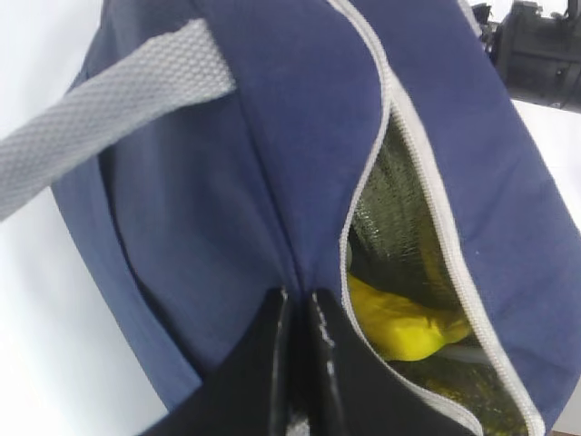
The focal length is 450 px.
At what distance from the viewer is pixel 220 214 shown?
0.384 feet

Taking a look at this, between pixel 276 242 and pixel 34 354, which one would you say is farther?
pixel 34 354

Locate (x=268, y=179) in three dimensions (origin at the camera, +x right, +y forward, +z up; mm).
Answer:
(-5, 107, 6)

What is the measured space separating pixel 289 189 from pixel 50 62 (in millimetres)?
244

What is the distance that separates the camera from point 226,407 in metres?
0.07

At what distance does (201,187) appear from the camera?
0.12m

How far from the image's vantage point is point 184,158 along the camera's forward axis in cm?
12.0

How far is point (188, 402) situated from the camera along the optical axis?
6.9 centimetres

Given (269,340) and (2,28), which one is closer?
(269,340)

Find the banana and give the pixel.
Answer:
[400,325]

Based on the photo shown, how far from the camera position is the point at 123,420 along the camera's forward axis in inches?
9.84

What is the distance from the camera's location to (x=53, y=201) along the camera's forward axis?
26.1 centimetres

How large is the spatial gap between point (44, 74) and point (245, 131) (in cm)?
22.8

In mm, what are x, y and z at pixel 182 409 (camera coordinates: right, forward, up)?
(-16, 67, -31)

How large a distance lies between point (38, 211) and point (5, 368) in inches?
3.29

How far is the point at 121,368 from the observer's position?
25.6 cm

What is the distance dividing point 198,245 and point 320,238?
37 mm
